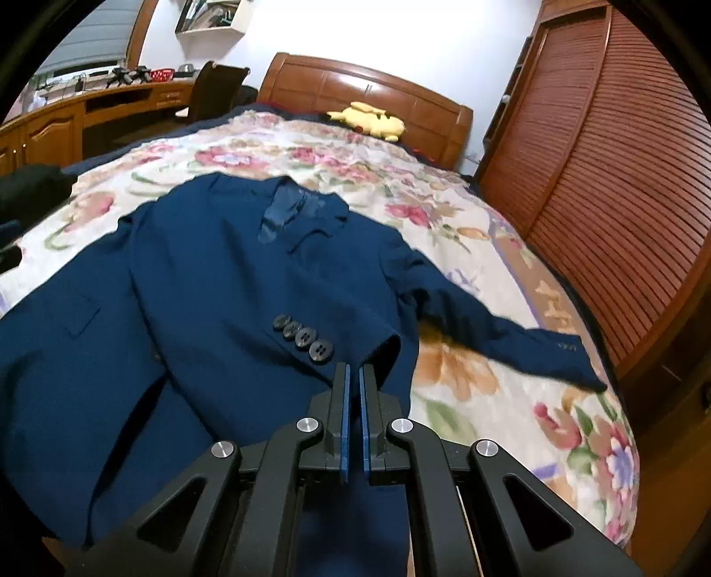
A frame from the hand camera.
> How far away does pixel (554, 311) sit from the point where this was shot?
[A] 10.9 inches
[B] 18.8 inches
B
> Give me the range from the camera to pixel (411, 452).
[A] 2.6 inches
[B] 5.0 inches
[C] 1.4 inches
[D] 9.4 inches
A
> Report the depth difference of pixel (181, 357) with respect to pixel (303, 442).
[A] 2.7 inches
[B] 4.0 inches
B
